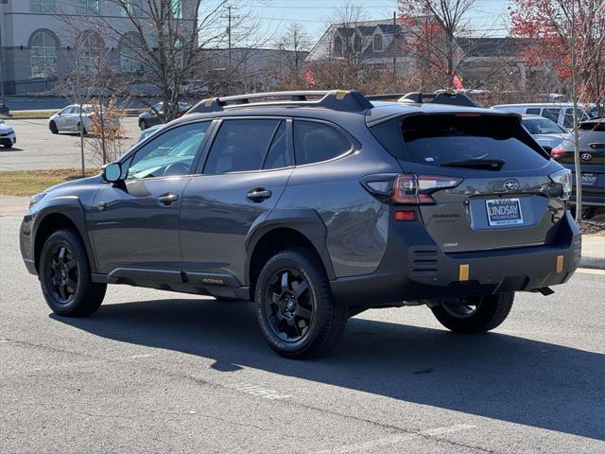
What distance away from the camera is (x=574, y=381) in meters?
6.74

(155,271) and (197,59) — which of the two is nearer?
(155,271)

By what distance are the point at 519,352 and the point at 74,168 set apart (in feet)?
84.1

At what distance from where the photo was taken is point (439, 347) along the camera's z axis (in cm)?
784

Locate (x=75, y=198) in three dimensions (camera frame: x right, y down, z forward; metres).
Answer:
(-1.96, -0.25, 8.94)

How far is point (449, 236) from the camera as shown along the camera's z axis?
671 cm

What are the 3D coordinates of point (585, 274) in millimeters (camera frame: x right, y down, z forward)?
(3233, 545, 11844)

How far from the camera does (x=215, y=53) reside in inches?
918

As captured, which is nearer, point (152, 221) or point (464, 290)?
point (464, 290)

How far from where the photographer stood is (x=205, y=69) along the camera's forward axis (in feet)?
77.4

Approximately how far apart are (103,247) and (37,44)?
2952 inches

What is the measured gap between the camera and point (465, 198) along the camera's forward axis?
6.78m

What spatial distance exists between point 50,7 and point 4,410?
72.3 metres

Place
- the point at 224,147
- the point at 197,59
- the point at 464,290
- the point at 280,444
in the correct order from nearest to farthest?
the point at 280,444, the point at 464,290, the point at 224,147, the point at 197,59

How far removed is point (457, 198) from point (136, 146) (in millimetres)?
3183

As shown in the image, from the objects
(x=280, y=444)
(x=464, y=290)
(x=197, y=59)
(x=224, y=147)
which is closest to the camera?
(x=280, y=444)

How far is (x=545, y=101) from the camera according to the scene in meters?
29.8

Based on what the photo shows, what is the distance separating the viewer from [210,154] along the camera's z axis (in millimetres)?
8023

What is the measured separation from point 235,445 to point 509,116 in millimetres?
3349

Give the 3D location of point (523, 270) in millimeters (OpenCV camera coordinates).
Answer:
(1490, 297, 7000)

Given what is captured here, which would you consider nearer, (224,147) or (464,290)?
(464,290)

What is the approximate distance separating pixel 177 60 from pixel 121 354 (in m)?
16.5

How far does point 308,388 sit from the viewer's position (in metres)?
6.59
